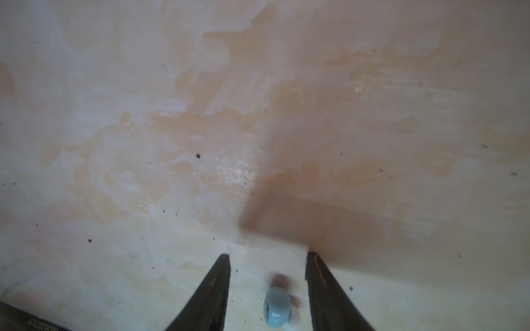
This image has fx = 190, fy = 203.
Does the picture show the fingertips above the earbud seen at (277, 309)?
yes

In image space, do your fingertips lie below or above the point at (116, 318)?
above

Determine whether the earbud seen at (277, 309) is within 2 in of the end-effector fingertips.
yes

